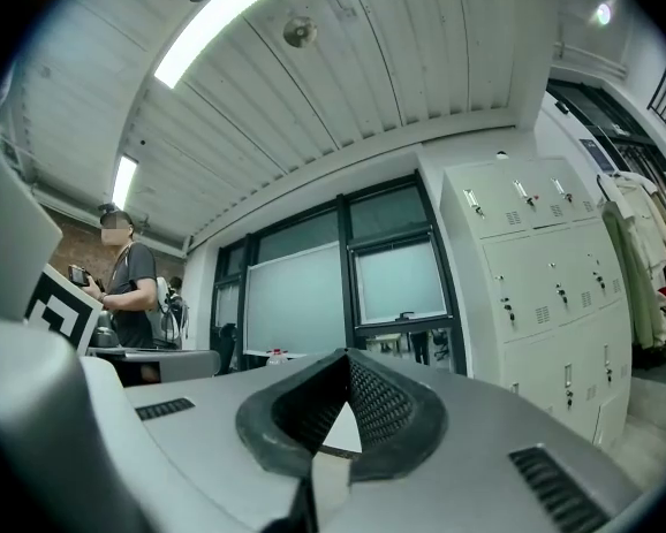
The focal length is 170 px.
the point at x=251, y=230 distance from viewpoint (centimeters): 260
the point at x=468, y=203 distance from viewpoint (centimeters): 65
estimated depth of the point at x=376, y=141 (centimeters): 154
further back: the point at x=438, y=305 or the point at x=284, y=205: point at x=284, y=205
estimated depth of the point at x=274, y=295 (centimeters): 213
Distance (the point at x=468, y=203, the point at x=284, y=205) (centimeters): 201
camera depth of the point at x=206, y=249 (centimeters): 279
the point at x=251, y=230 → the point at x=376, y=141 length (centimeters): 215
